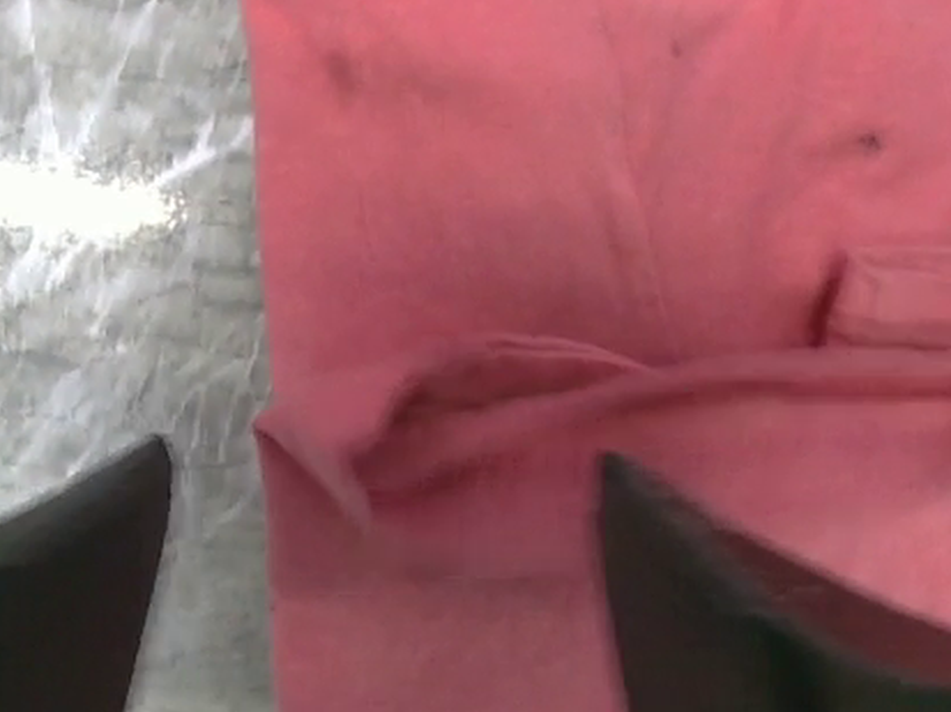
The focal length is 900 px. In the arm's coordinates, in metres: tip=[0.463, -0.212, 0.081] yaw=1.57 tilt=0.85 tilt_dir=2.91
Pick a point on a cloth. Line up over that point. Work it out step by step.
Cloth: pixel (705, 137)
Going straight down, the gripper lands at: (336, 427)
Error right in the picture ≈ 0.088 m
Error up in the picture ≈ 0.067 m
Picture right, in the arm's axes = (cos(yaw), sin(yaw)) = (cos(1.57), sin(1.57)) = (0.001, 1.000)
Picture up, in the arm's axes = (-sin(yaw), cos(yaw)) = (-1.000, 0.001)
Move = error right · picture right + error up · picture up = 0.088 · (0.001, 1.000) + 0.067 · (-1.000, 0.001) = (-0.067, 0.088) m
Goal = tip + move = (0.463, -0.212) + (-0.067, 0.088) = (0.396, -0.124) m
Length of the move = √((-0.067)² + 0.088²) = 0.111 m
Lined up before the move (within 0.02 m)? 0.111 ≥ 0.02, so no
